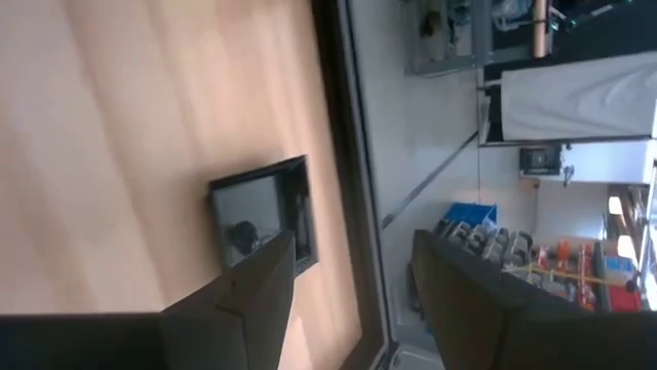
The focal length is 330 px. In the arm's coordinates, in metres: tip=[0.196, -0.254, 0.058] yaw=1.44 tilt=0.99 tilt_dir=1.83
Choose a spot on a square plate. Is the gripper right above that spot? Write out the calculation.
Square plate: at (261, 209)
Going straight down, the gripper lands at: (227, 225)
Offset right in the image: about 0.023 m
Offset up in the image: about 0.005 m
Image right, in the arm's axes = (cos(yaw), sin(yaw)) = (cos(1.44), sin(1.44)) = (0.130, 0.991)
Image up, in the arm's axes = (-sin(yaw), cos(yaw)) = (-0.991, 0.130)
Move = offset right * image right + offset up * image up = 0.023 * (0.130, 0.991) + 0.005 * (-0.991, 0.130) = (-0.002, 0.023) m
Target = tip + move = (0.196, -0.254) + (-0.002, 0.023) = (0.194, -0.231) m
Distance to move = sqrt((-0.002)^2 + 0.023^2) = 0.023 m
Lined up (within 0.02 m)? 0.023 >= 0.02, so no
